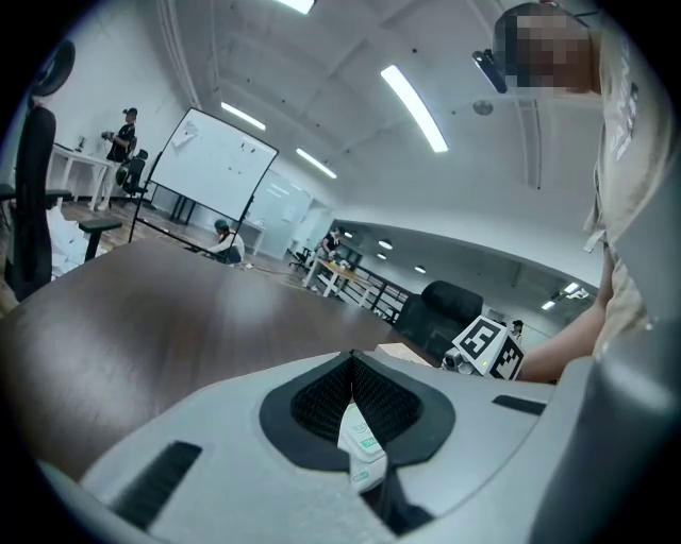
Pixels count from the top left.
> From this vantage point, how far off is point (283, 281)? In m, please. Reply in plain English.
3.16 m from the camera.
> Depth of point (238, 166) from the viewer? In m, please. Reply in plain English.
About 1.31 m from the camera.
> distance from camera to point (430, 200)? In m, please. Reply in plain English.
The depth is 2.85 m.
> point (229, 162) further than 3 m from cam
No
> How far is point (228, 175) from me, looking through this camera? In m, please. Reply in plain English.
1.29 m or so.
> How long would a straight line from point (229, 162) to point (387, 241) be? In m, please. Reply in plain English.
About 4.91 m apart.
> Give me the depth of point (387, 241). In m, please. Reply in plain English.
It's about 5.39 m away.
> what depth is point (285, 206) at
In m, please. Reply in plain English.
Approximately 4.52 m.
